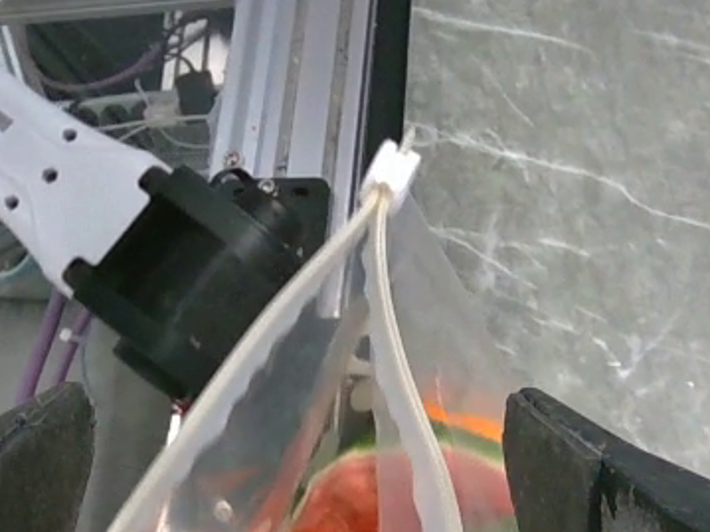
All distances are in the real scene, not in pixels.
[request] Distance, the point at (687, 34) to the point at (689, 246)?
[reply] approximately 130 mm
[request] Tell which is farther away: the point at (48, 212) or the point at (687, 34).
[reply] the point at (687, 34)
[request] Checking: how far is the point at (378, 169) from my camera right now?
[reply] approximately 176 mm
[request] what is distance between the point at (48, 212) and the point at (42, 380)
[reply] approximately 182 mm
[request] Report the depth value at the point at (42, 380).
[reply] approximately 441 mm
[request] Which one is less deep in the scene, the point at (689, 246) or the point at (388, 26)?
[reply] the point at (689, 246)
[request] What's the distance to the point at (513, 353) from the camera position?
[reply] approximately 400 mm
